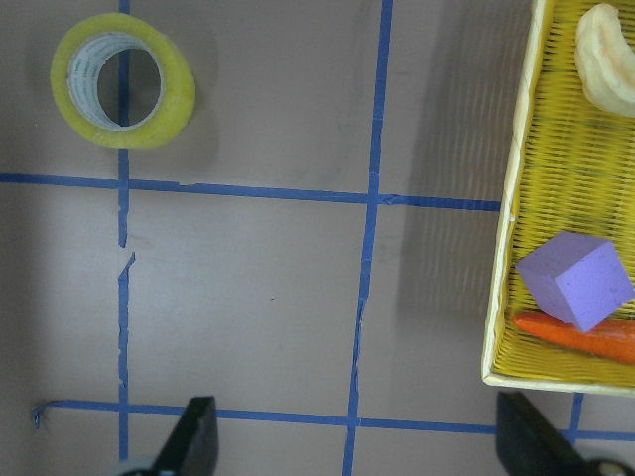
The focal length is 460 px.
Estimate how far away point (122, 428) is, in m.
0.50
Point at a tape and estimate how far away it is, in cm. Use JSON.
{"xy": [100, 37], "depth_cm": 39.1}
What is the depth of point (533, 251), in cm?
44.8
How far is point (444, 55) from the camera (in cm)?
43.1
